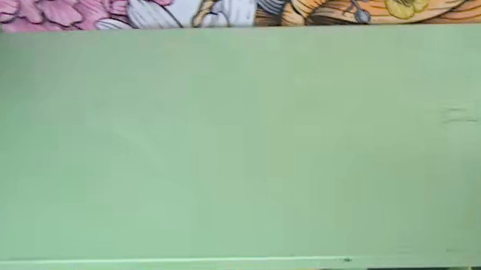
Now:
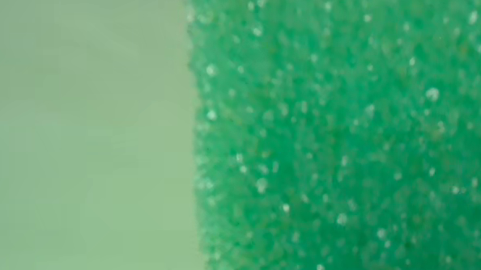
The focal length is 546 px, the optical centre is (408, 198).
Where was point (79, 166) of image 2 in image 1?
[233, 112]
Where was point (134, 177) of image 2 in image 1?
[259, 116]
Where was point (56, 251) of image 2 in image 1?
[224, 139]
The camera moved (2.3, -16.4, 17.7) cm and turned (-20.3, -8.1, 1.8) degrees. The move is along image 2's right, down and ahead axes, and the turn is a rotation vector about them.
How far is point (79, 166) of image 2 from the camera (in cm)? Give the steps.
In image 1: (233, 112)
Lens distortion: small, but non-square pixels can throw off triangulation
Depth by eye ≈ 15.2 cm
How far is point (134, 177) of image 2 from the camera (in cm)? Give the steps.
In image 1: (259, 116)
Lens distortion: small
With the camera's turn undone = (259, 116) rotated by (20.3, 8.1, -1.8) degrees = (321, -92)
Shift in y = -92 - 177 = -269 px
Pixels from centre = -92 - 198 = -290 px
Depth = (focal length × move down - pixels from centre × move ahead) / shift = (546 × (-16.4) - (-290) × 17.7) / (-269) = (-8954.4 - (-5133)) / (-269) = -3821.4 / (-269) = 14.2 cm
